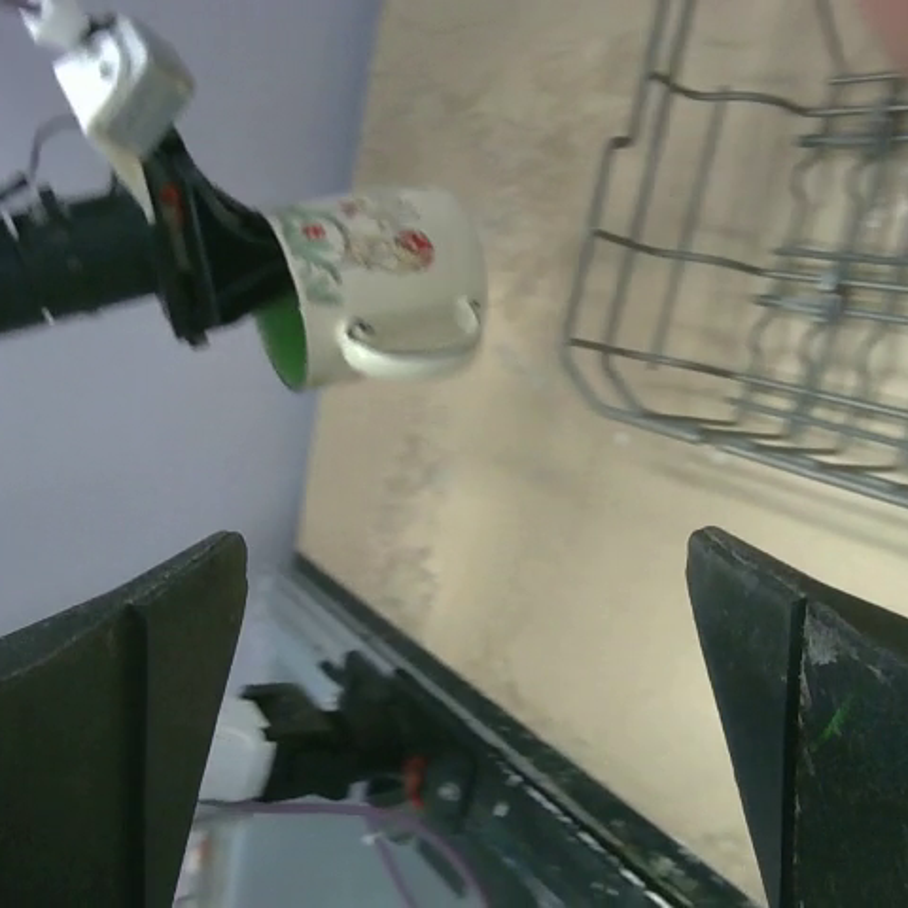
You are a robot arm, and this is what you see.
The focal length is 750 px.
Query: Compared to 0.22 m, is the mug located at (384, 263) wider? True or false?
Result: False
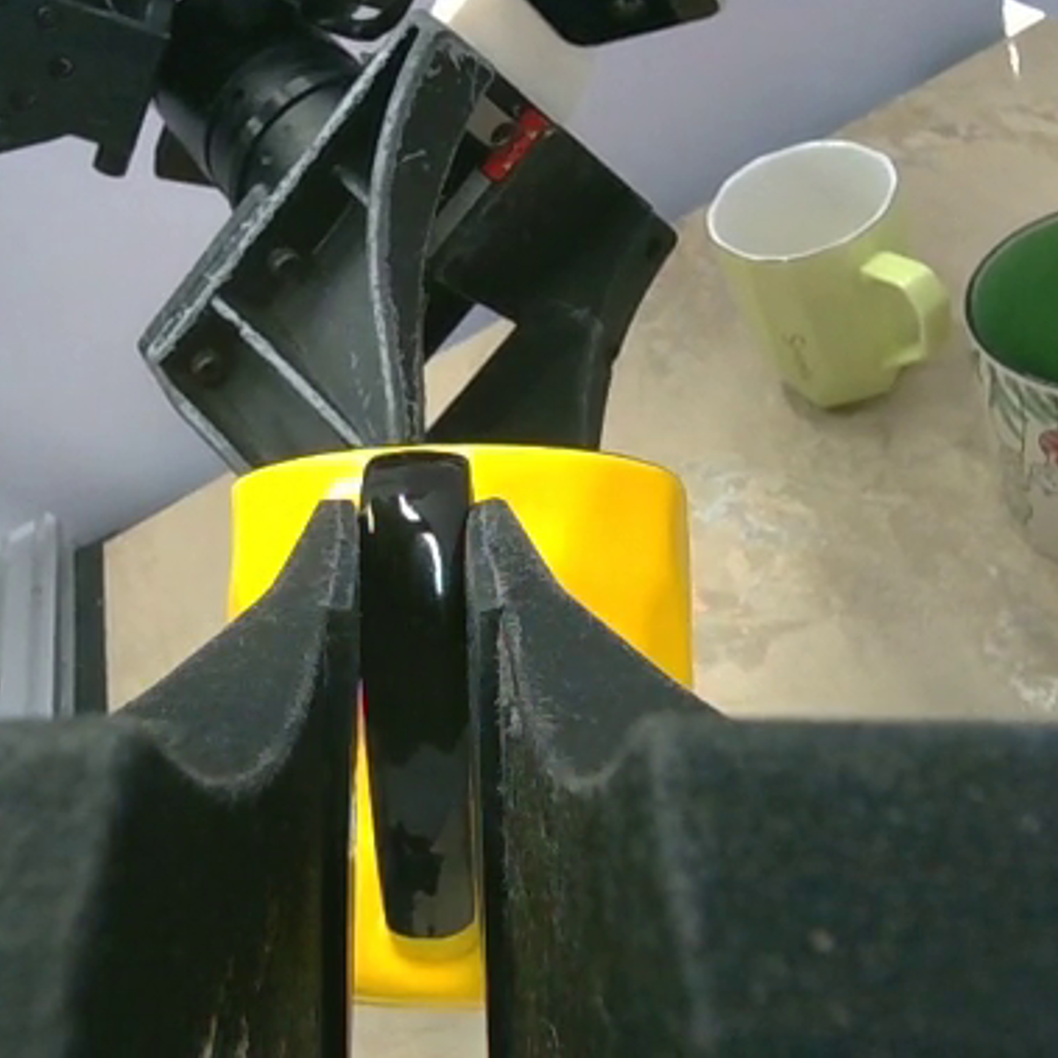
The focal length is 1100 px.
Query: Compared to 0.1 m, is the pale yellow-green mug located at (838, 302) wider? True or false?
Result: False
